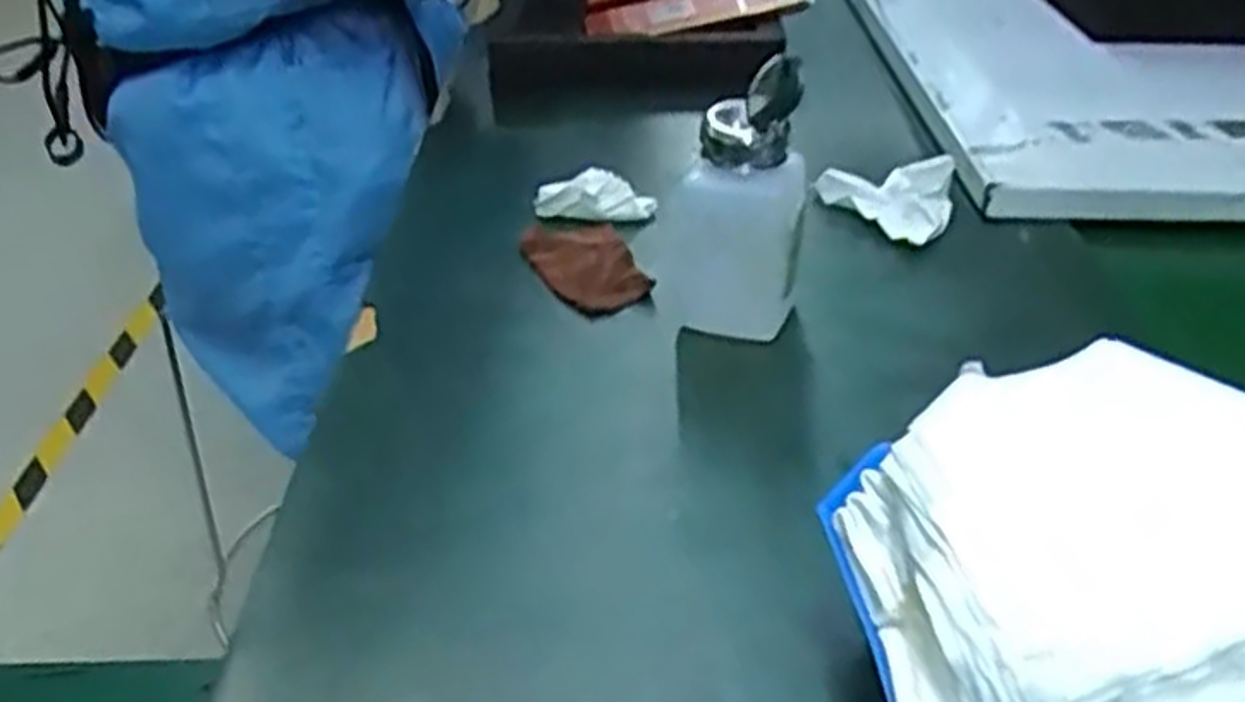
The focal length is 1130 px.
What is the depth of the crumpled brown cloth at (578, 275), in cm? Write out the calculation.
Endpoints: (519, 242), (653, 285)
Actual size ≈ 7.5 cm
Size in pixels = √((653 - 519)² + (285 - 242)²) = 141 px
Distance from the camera = focal length × actual size / size in pixels = 1130 × 7.5 / 141 = 60.1 cm
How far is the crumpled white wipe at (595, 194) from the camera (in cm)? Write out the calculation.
Endpoints: (534, 198), (657, 203)
Actual size ≈ 7.0 cm
Size in pixels = √((657 - 534)² + (203 - 198)²) = 123 px
Distance from the camera = focal length × actual size / size in pixels = 1130 × 7.0 / 123 = 64.3 cm
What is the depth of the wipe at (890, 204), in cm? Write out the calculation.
Endpoints: (813, 185), (955, 169)
Actual size ≈ 8.1 cm
Size in pixels = √((955 - 813)² + (185 - 169)²) = 143 px
Distance from the camera = focal length × actual size / size in pixels = 1130 × 8.1 / 143 = 64.0 cm
